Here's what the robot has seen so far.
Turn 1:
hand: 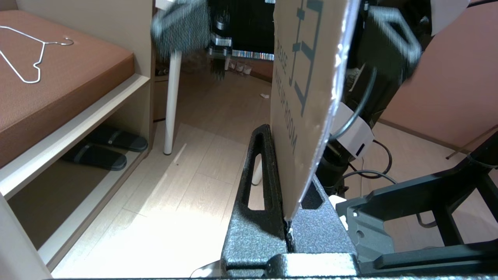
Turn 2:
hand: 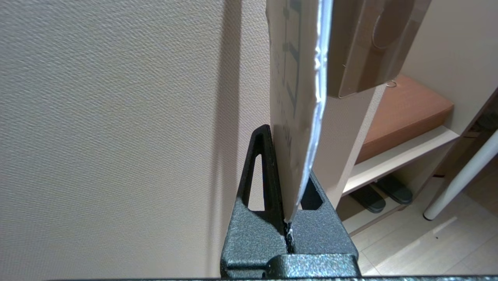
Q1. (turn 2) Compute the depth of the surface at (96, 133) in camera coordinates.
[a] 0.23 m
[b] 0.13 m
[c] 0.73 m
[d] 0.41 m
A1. [b] 0.13 m

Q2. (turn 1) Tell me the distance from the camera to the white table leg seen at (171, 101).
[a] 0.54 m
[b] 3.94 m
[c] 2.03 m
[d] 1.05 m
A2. [d] 1.05 m

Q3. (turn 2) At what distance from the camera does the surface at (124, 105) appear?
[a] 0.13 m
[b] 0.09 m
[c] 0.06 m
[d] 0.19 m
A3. [a] 0.13 m

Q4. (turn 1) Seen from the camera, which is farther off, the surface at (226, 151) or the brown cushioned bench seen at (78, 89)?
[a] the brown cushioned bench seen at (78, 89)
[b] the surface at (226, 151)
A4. [b] the surface at (226, 151)

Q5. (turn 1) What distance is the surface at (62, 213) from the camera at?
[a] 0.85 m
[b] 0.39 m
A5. [a] 0.85 m

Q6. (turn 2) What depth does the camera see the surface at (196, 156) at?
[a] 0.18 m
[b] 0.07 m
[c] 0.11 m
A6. [a] 0.18 m

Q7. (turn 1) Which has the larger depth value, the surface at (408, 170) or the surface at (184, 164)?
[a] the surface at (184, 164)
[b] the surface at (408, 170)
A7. [b] the surface at (408, 170)

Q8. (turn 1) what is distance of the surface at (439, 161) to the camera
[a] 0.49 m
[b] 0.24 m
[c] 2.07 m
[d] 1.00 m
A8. [c] 2.07 m

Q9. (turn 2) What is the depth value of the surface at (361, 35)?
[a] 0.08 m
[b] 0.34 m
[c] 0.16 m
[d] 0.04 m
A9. [c] 0.16 m

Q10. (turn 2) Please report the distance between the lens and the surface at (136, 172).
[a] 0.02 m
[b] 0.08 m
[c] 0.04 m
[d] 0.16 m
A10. [d] 0.16 m

